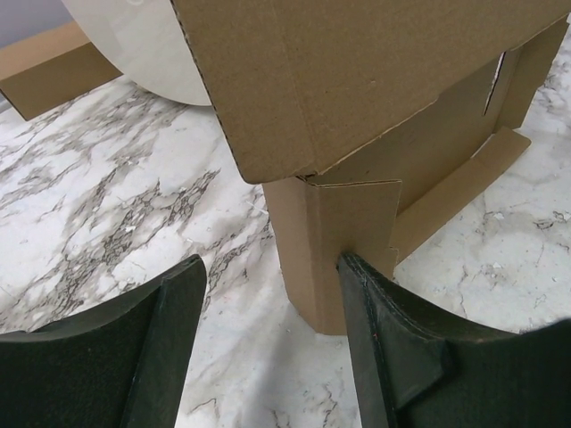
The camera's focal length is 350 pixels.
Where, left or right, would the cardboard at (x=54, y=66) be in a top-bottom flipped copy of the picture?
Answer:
left
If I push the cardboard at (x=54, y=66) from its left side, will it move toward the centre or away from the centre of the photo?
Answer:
toward the centre
